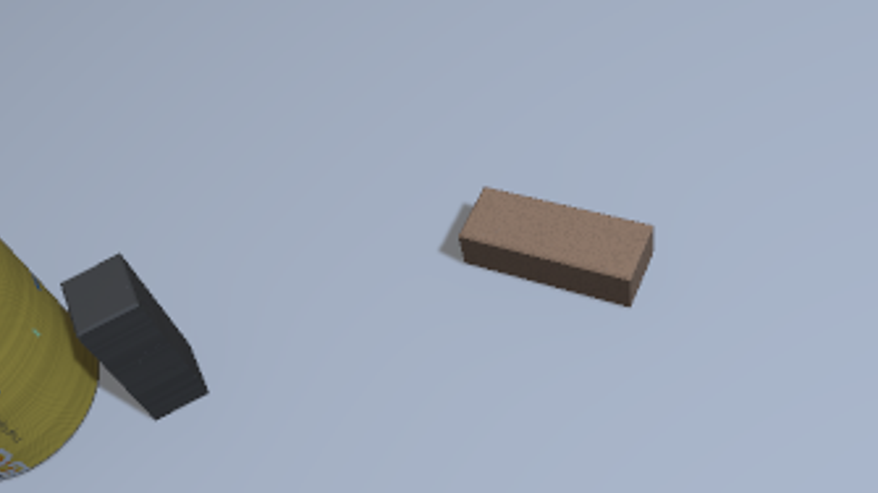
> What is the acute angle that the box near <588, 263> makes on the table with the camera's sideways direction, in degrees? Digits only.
24
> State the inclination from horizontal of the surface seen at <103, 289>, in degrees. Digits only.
0
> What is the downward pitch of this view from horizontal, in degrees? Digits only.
52
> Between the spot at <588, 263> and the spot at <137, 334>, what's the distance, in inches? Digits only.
5.4
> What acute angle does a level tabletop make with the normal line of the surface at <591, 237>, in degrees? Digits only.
90
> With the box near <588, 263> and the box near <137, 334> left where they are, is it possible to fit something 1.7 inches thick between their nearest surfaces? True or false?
True
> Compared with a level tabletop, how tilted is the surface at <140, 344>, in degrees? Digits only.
90
